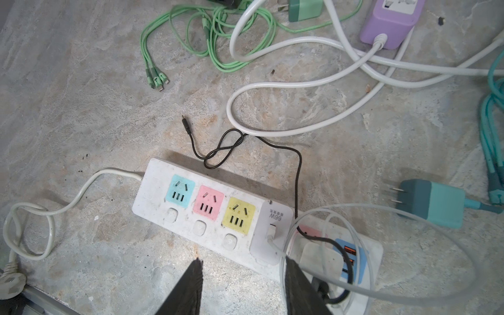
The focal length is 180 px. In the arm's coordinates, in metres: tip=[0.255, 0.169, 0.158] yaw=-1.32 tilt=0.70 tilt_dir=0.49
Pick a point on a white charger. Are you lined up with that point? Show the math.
White charger: pixel (272, 226)
Spot straight below the gripper: (255, 245)
Offset right in the image ≈ 0.015 m
Offset up in the image ≈ 0.016 m
Image right, in the arm's axes = (cos(yaw), sin(yaw)) = (cos(-1.32), sin(-1.32)) = (0.248, -0.969)
Image up, in the arm's axes = (-sin(yaw), cos(yaw)) = (0.969, 0.248)
Move = offset right × image right + offset up × image up = 0.015 × (0.248, -0.969) + 0.016 × (0.969, 0.248) = (0.019, -0.011) m
New position = tip + move = (0.255, 0.169) + (0.019, -0.011) = (0.274, 0.158) m
Distance to move = √(0.019² + (-0.011)²) = 0.022 m
Lined up (within 0.02 m)? 0.022 ≥ 0.02, so no
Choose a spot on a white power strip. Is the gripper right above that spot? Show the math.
White power strip: pixel (152, 196)
Spot straight below the gripper: (255, 245)
Offset right in the image ≈ -0.145 m
Offset up in the image ≈ 0.047 m
Image right, in the arm's axes = (cos(yaw), sin(yaw)) = (cos(-1.32), sin(-1.32)) = (0.248, -0.969)
Image up, in the arm's axes = (-sin(yaw), cos(yaw)) = (0.969, 0.248)
Move = offset right × image right + offset up × image up = -0.145 × (0.248, -0.969) + 0.047 × (0.969, 0.248) = (0.010, 0.152) m
New position = tip + move = (0.255, 0.169) + (0.010, 0.152) = (0.265, 0.321) m
Distance to move = √(0.010² + 0.152²) = 0.152 m
Lined up (within 0.02 m)? 0.152 ≥ 0.02, so no
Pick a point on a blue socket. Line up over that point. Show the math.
Blue socket: pixel (180, 192)
Spot straight below the gripper: (255, 245)
Offset right in the image ≈ -0.105 m
Offset up in the image ≈ 0.051 m
Image right, in the arm's axes = (cos(yaw), sin(yaw)) = (cos(-1.32), sin(-1.32)) = (0.248, -0.969)
Image up, in the arm's axes = (-sin(yaw), cos(yaw)) = (0.969, 0.248)
Move = offset right × image right + offset up × image up = -0.105 × (0.248, -0.969) + 0.051 × (0.969, 0.248) = (0.023, 0.114) m
New position = tip + move = (0.255, 0.169) + (0.023, 0.114) = (0.278, 0.283) m
Distance to move = √(0.023² + 0.114²) = 0.116 m
Lined up before the move (within 0.02 m)? 0.116 ≥ 0.02, so no
